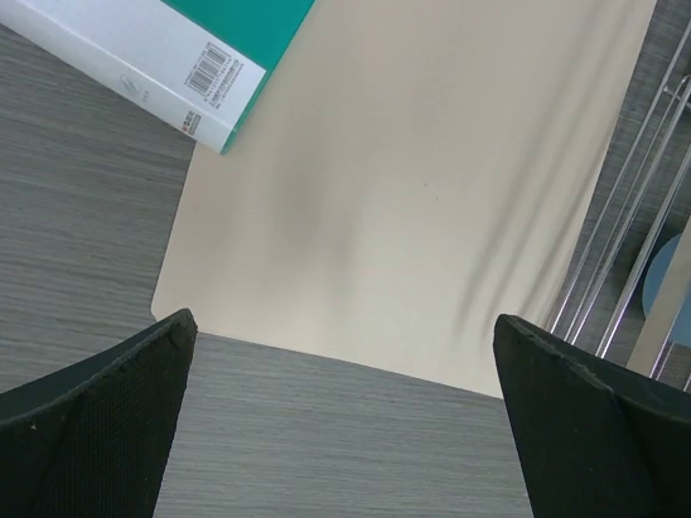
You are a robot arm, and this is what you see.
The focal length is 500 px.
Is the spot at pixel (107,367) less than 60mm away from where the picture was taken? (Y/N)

N.

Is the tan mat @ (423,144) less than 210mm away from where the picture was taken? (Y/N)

N.

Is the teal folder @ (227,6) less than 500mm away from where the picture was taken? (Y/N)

Y.

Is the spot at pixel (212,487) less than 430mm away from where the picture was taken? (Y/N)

Y.

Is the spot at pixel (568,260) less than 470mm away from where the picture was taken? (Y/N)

Y.

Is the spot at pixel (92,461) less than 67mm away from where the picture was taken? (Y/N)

N.

